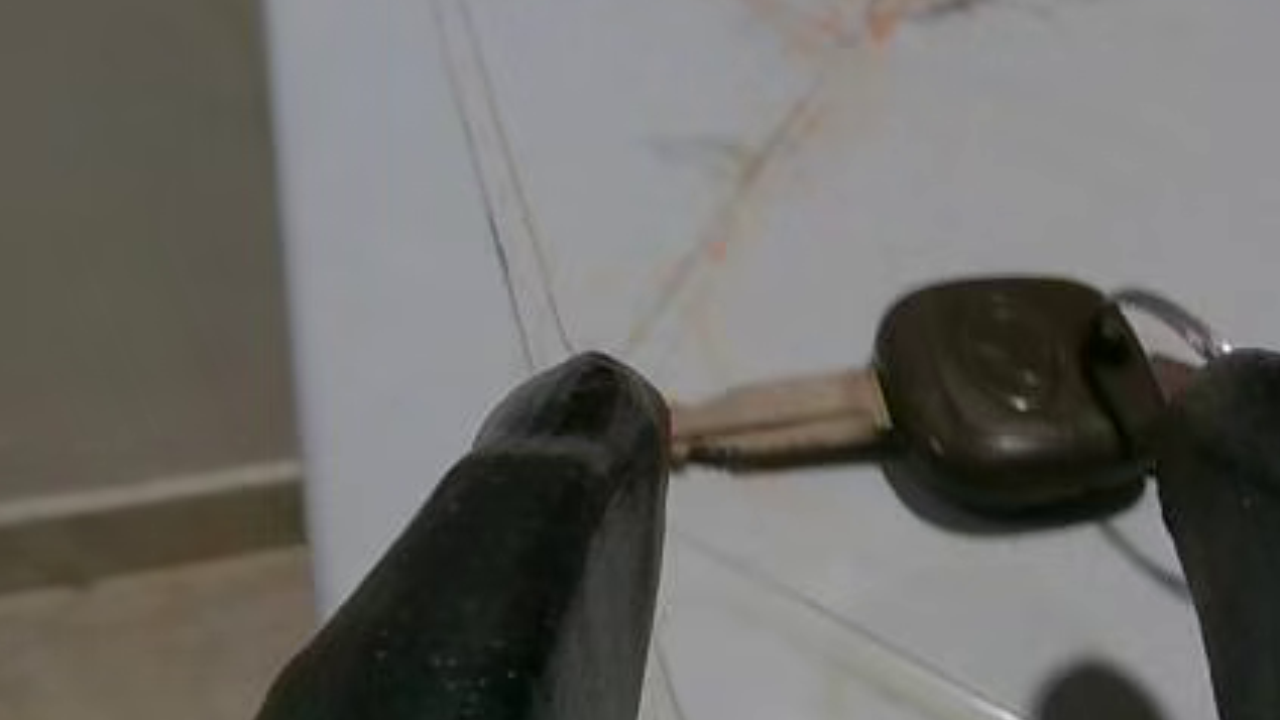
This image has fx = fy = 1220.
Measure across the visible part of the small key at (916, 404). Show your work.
Real size ≈ 2.7 cm
Endpoints: (916, 291), (916, 500)
Size in the image = 500 - 291 = 209 px
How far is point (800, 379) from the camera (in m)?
0.15
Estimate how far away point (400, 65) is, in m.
0.20
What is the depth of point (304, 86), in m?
0.19
